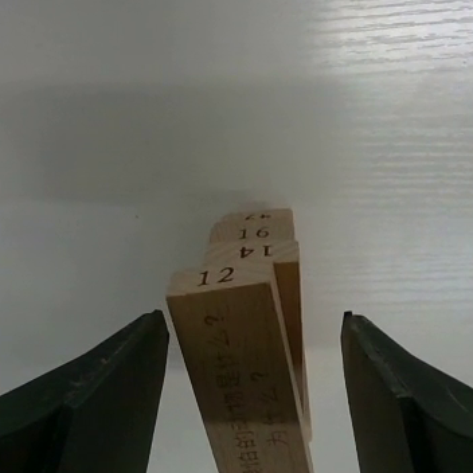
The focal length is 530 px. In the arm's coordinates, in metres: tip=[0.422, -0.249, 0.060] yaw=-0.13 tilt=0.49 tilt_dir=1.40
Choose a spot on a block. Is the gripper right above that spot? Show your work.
Block: pixel (223, 305)
Going straight down, the gripper lands at: (251, 324)
Error right in the picture ≈ -0.004 m
Error up in the picture ≈ 0.019 m
Picture right, in the arm's axes = (cos(yaw), sin(yaw)) = (cos(-0.13), sin(-0.13)) = (0.992, -0.130)
Picture up, in the arm's axes = (-sin(yaw), cos(yaw)) = (0.130, 0.992)
Move = error right × picture right + error up × picture up = -0.004 × (0.992, -0.130) + 0.019 × (0.130, 0.992) = (-0.001, 0.019) m
Goal = tip + move = (0.422, -0.249) + (-0.001, 0.019) = (0.421, -0.230) m
Length of the move = √((-0.001)² + 0.019²) = 0.019 m
Lined up (within 0.02 m)? 0.019 < 0.02, so yes
